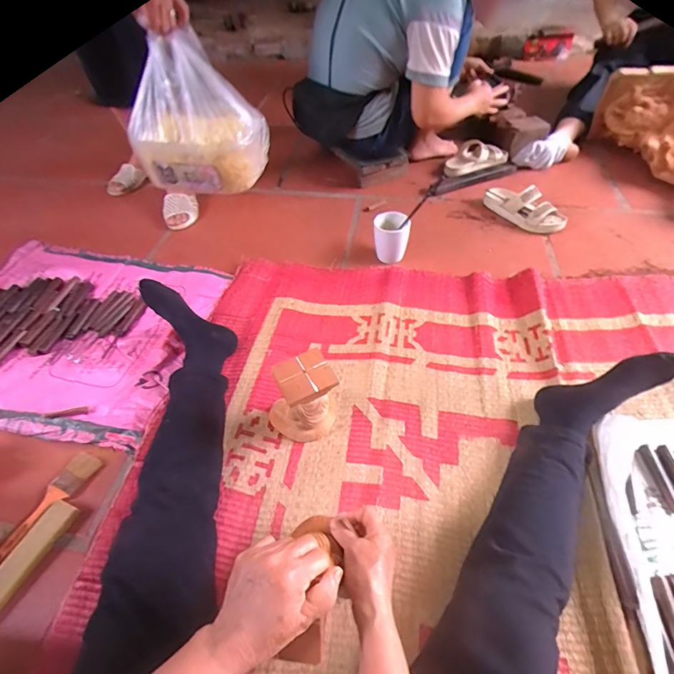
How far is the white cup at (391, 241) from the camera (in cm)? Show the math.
Opposite edges: (391, 210), (391, 264)
Physical span ≈ 13.4 cm
Span in the image = 264 - 210 = 54 px
Focal length ≈ 400 px
Distance = focal length · physical span / span in the image = 400 · 13.4 / 54 = 99.3 cm
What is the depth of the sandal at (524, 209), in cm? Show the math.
Opposite edges: (490, 188), (563, 229)
Physical span ≈ 22.8 cm
Span in the image = √((563 - 490)² + (229 - 188)²) = 84 px
Distance = focal length · physical span / span in the image = 400 · 22.8 / 84 = 108.6 cm
